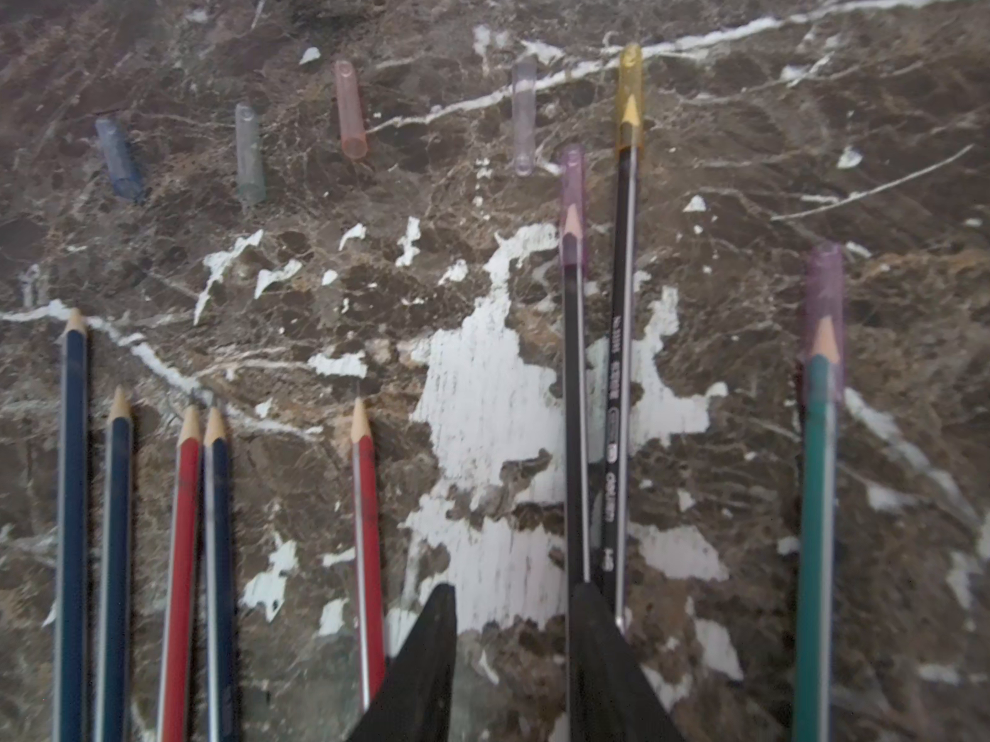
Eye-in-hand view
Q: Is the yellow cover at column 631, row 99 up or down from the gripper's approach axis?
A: up
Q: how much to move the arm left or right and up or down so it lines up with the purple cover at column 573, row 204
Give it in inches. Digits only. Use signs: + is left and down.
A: [-0.8, -2.7]
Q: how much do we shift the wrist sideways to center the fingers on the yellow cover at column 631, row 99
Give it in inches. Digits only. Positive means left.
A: -1.7
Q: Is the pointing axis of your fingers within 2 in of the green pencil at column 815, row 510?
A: nope
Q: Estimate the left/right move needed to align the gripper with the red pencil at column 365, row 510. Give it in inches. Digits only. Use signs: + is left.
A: 1.8
